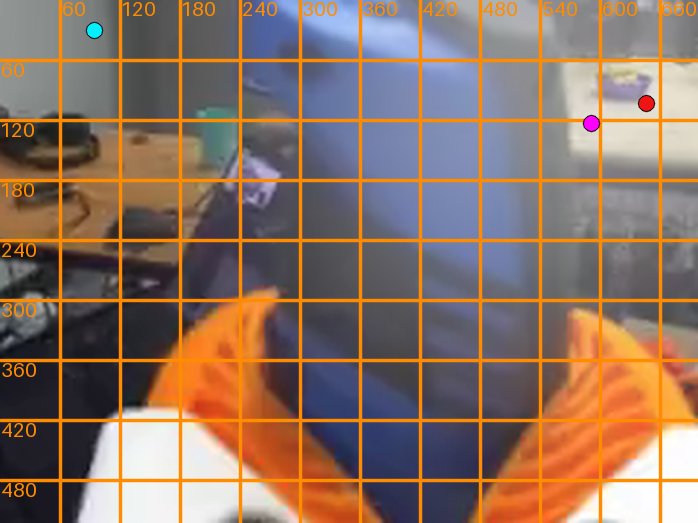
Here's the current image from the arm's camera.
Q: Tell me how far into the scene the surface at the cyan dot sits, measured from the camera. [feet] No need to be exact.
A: 11
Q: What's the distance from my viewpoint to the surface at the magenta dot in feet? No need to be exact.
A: 8
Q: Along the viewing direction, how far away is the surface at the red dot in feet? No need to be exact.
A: 8
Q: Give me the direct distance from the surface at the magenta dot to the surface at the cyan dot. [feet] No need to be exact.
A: 6
